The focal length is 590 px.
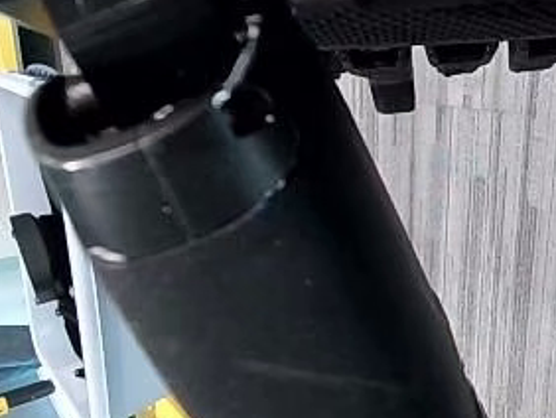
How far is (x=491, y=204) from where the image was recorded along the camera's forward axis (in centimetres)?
85.1

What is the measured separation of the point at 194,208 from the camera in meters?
0.075

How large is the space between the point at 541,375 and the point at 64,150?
895 mm

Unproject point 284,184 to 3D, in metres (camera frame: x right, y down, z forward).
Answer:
(0.001, -0.003, 0.077)

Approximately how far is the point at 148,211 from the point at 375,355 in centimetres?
3.9

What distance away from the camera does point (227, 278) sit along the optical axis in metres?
0.079

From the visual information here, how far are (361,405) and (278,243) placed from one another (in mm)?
30

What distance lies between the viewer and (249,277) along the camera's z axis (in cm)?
7.9

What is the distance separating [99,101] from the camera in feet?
0.254

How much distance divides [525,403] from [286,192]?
924 mm

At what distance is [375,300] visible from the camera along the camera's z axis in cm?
8.7

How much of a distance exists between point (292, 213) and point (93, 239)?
2.4cm

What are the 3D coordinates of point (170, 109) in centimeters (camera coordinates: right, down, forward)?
(-1.2, -1.2, 7.3)

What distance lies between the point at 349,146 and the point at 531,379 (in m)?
0.885

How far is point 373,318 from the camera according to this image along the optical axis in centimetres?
8.7

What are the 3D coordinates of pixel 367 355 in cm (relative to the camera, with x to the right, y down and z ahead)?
(1.3, 2.2, 8.8)

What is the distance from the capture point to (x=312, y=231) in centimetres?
8.0

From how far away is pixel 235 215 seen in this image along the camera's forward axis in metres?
0.076
